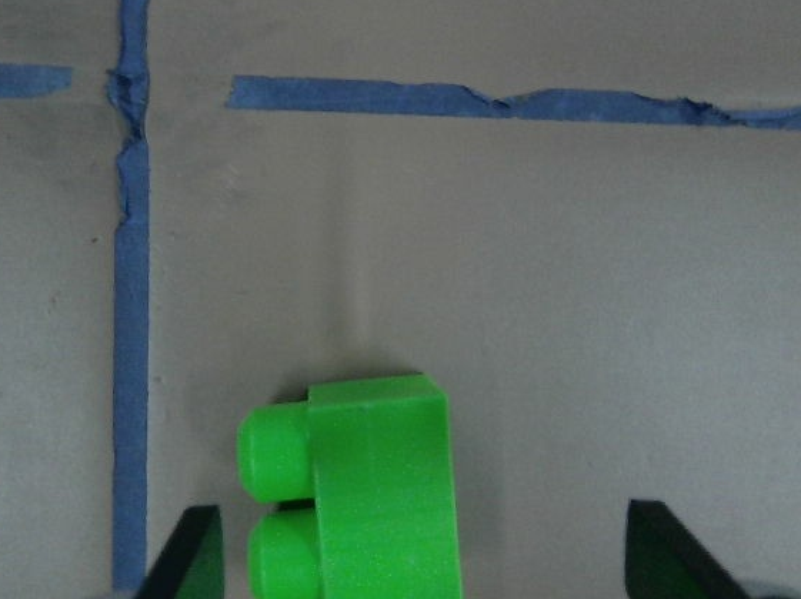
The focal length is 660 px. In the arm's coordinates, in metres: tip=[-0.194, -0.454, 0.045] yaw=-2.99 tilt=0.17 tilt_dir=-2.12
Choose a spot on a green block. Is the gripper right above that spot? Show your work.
Green block: pixel (373, 556)
Going straight down, the gripper lands at: (409, 497)
Error right in the image ~ -0.010 m
Error up in the image ~ -0.015 m
Image right, in the arm's axes = (cos(yaw), sin(yaw)) = (cos(-2.99), sin(-2.99)) = (-0.989, -0.151)
Image up, in the arm's axes = (-sin(yaw), cos(yaw)) = (0.151, -0.989)
Move = error right * image right + error up * image up = -0.010 * (-0.989, -0.151) + (-0.015) * (0.151, -0.989) = (0.008, 0.016) m
New position = tip + move = (-0.194, -0.454) + (0.008, 0.016) = (-0.186, -0.438) m
Distance to move = sqrt(0.008**2 + 0.016**2) = 0.018 m
Lined up (within 0.02 m)? 0.018 < 0.02, so yes
